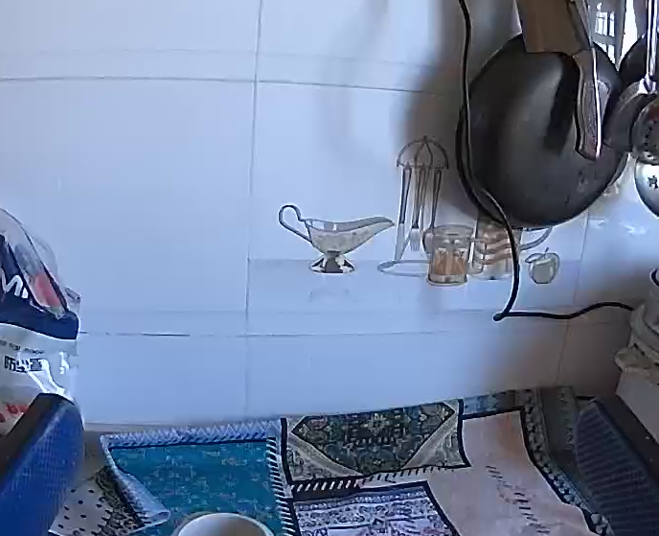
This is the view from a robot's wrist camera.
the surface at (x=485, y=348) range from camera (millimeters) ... 761
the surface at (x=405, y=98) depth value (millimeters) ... 639
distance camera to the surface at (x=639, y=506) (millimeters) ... 86
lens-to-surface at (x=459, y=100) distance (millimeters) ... 650
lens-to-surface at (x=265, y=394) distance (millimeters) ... 721
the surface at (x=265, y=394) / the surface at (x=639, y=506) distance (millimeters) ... 659
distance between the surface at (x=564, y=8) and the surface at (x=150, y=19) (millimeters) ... 443
